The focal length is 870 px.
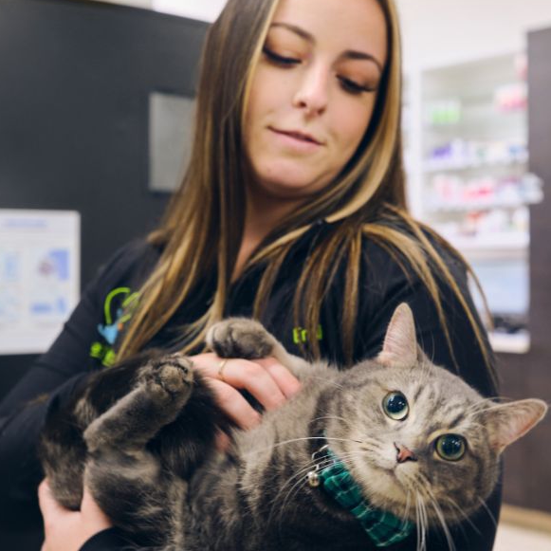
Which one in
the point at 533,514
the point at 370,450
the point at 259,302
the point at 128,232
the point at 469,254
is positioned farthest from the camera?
the point at 469,254

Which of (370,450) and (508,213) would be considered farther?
(508,213)

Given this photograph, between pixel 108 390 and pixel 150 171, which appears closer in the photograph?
pixel 108 390

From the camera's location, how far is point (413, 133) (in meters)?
5.31

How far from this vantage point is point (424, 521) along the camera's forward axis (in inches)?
27.2

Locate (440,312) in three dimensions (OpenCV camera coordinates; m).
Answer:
(0.14, 0.03, 0.75)

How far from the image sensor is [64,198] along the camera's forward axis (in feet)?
6.75

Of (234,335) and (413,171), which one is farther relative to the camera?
(413,171)

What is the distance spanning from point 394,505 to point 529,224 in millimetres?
3864

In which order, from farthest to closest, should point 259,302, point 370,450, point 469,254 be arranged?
point 469,254 > point 259,302 > point 370,450

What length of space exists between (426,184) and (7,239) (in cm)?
387

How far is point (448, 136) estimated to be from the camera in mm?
5514

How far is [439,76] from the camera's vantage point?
17.4 feet

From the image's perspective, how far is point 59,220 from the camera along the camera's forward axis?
2.06 metres

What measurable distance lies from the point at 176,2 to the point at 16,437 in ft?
18.3

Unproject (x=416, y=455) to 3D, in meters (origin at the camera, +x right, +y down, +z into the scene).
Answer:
(0.12, 0.15, 0.74)

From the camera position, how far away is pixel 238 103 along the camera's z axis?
963 mm

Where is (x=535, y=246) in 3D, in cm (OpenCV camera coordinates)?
(132, -15, 434)

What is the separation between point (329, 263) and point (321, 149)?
0.16 metres

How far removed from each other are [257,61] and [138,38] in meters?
1.28

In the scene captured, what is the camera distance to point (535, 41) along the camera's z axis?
434 cm

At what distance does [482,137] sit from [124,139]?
3.78 m

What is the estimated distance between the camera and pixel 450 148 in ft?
17.4
